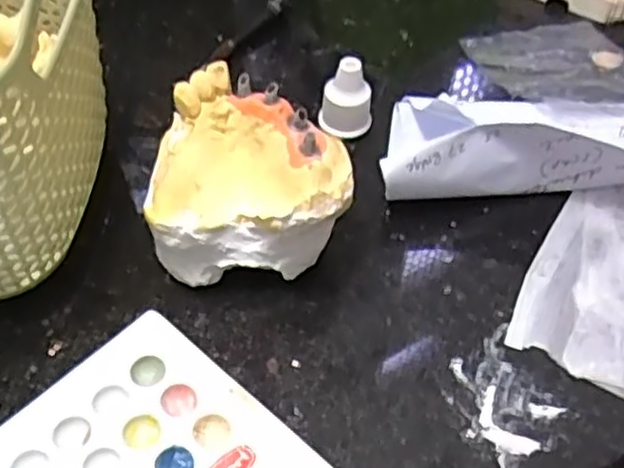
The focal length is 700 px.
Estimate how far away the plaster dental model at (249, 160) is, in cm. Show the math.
Edge pixels: (215, 61), (213, 283)
True span ≈ 7.2 cm
Apparent span = sqrt((215 - 213)^2 + (283 - 61)^2) = 222 px
Depth = focal length * true span / apparent span = 700 * 7.2 / 222 = 22.7 cm
